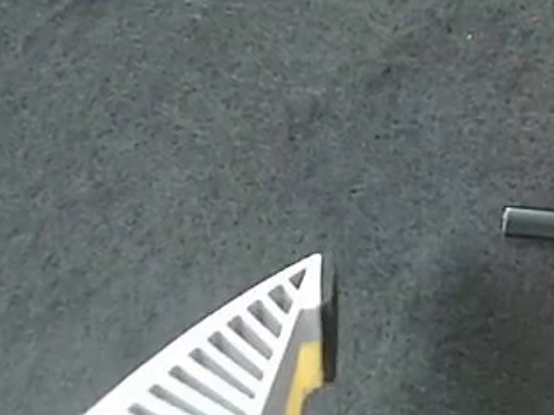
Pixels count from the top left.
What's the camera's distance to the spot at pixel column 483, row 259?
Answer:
Roughly 6.8 inches.
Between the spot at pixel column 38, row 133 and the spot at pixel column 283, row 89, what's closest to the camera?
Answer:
The spot at pixel column 283, row 89.
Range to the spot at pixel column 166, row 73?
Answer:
Roughly 8.6 inches.
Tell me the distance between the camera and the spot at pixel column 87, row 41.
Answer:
Roughly 9.1 inches.
